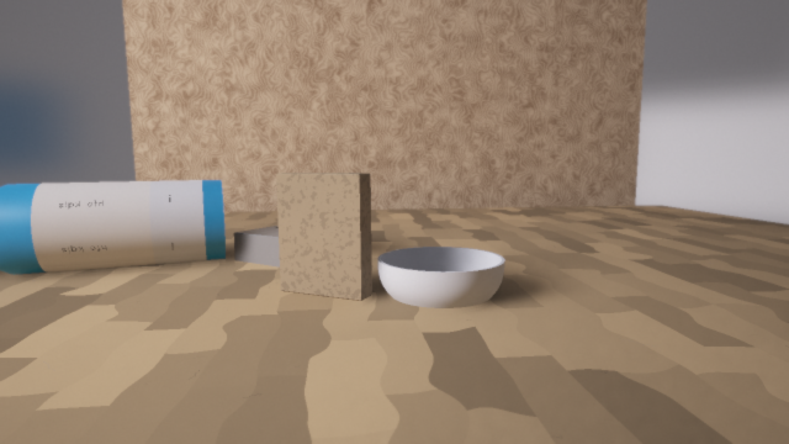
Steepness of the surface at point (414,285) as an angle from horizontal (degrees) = 80
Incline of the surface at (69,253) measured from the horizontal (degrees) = 61
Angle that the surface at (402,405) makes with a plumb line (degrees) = 90
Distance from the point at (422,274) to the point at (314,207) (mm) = 78
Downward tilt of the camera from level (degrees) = 7
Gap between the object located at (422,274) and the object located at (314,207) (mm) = 4
